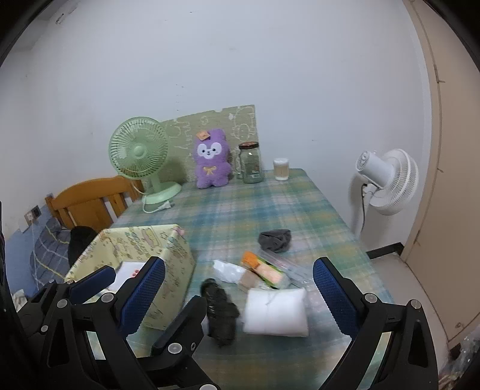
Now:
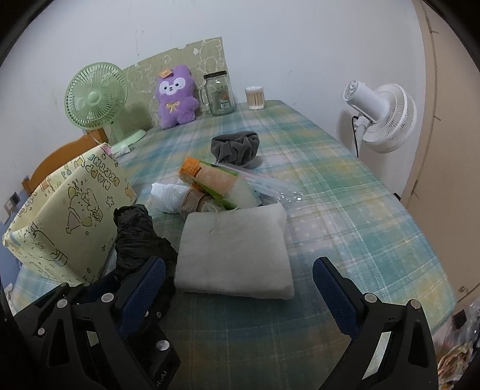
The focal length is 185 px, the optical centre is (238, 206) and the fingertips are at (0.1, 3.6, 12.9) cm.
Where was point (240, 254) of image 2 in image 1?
[282, 316]
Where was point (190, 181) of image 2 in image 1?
[248, 267]
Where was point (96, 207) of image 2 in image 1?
[177, 277]
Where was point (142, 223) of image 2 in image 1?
[222, 295]
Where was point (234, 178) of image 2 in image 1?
[280, 274]
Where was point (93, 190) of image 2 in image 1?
[174, 265]
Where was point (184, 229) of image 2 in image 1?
[248, 300]
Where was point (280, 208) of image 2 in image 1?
[304, 291]
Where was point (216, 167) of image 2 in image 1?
[269, 265]
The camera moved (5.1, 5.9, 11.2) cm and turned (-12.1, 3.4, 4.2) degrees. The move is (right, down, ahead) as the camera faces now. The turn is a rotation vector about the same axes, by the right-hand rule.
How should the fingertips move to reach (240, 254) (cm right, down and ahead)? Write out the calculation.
Match in image 1: (282, 316)
Lens distortion: too large to triangulate
Depth ~ 11.9 cm
Right of the camera = (x - centre x) * depth / focal length = (240 - 238) * 11.9 / 185 = 0.1 cm
Down from the camera = (y - centre y) * depth / focal length = (254 - 206) * 11.9 / 185 = 3.1 cm
Offset = (right, down, depth) - fingertips = (0.1, 3.1, 11.9) - (0.1, 3.6, 12.9) = (0.0, -0.5, -1.0) cm
Would the fingertips close on that exact spot? yes
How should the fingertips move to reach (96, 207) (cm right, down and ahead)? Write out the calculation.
Match in image 1: (177, 277)
Lens distortion: too large to triangulate
Depth ~ 15.9 cm
Right of the camera ~ -15.6 cm
Down from the camera ~ 0.1 cm
Offset = (right, down, depth) - fingertips = (-15.6, 0.1, 15.9) - (0.1, 3.6, 12.9) = (-15.7, -3.5, 3.0) cm
Would the fingertips close on that exact spot? no
